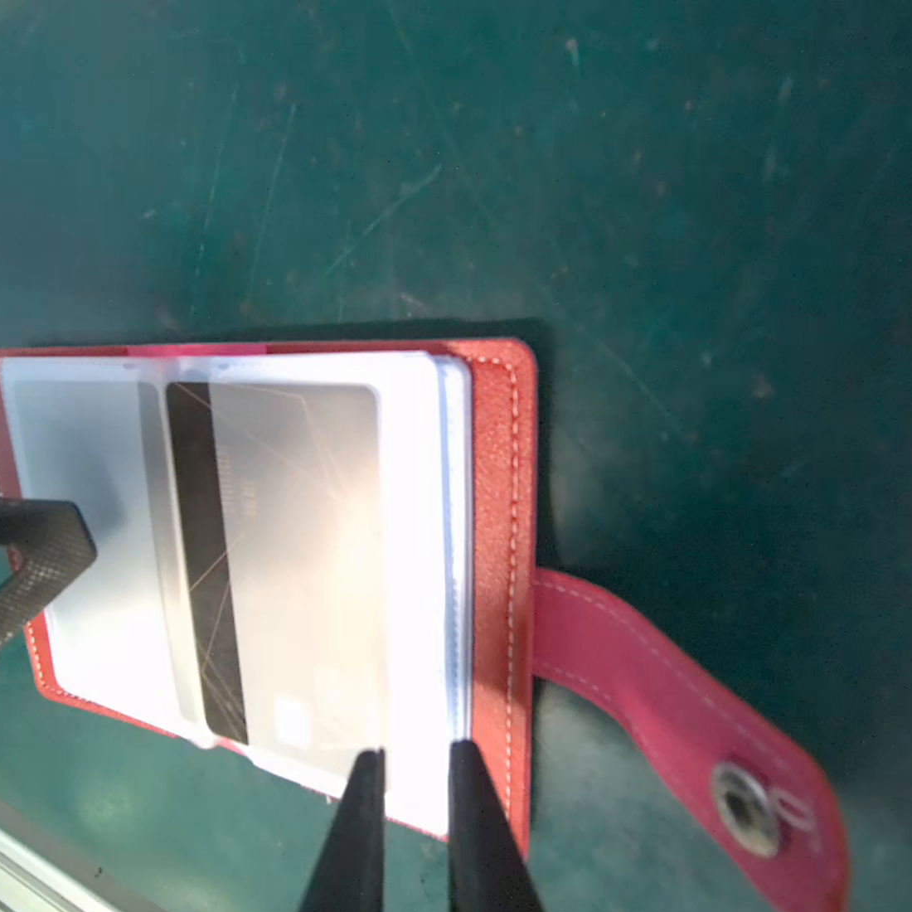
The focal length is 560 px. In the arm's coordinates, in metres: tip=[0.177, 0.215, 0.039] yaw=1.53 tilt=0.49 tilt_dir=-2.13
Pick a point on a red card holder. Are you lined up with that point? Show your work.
Red card holder: at (498, 516)
Where the gripper would land: (442, 716)
Gap right in the image ≈ 0.009 m
Gap up in the image ≈ 0.041 m
Image right, in the arm's axes = (cos(yaw), sin(yaw)) = (cos(1.53), sin(1.53)) = (0.041, 0.999)
Image up, in the arm's axes = (-sin(yaw), cos(yaw)) = (-0.999, 0.041)
Move = gap right · image right + gap up · image up = 0.009 · (0.041, 0.999) + 0.041 · (-0.999, 0.041) = (-0.041, 0.011) m
New position = tip + move = (0.177, 0.215) + (-0.041, 0.011) = (0.136, 0.226) m
Distance to move = √((-0.041)² + 0.011²) = 0.042 m
Lined up (within 0.02 m)? 0.042 ≥ 0.02, so no
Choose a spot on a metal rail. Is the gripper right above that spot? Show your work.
Metal rail: at (10, 870)
Where the gripper would land: (442, 716)
Gap right in the image ≈ -0.201 m
Gap up in the image ≈ -0.139 m
Image right, in the arm's axes = (cos(yaw), sin(yaw)) = (cos(1.53), sin(1.53)) = (0.041, 0.999)
Image up, in the arm's axes = (-sin(yaw), cos(yaw)) = (-0.999, 0.041)
Move = gap right · image right + gap up · image up = -0.201 · (0.041, 0.999) + (-0.139) · (-0.999, 0.041) = (0.131, -0.206) m
New position = tip + move = (0.177, 0.215) + (0.131, -0.206) = (0.308, 0.009) m
Distance to move = √(0.131² + (-0.206)²) = 0.244 m
Lined up (within 0.02 m)? 0.244 ≥ 0.02, so no
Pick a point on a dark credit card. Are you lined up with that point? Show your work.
Dark credit card: at (279, 550)
Where the gripper would land: (442, 716)
Gap right in the image ≈ -0.038 m
Gap up in the image ≈ 0.028 m
Image right, in the arm's axes = (cos(yaw), sin(yaw)) = (cos(1.53), sin(1.53)) = (0.041, 0.999)
Image up, in the arm's axes = (-sin(yaw), cos(yaw)) = (-0.999, 0.041)
Move = gap right · image right + gap up · image up = -0.038 · (0.041, 0.999) + 0.028 · (-0.999, 0.041) = (-0.030, -0.037) m
New position = tip + move = (0.177, 0.215) + (-0.030, -0.037) = (0.147, 0.178) m
Distance to move = √((-0.030)² + (-0.037)²) = 0.048 m
Lined up (within 0.02 m)? 0.048 ≥ 0.02, so no
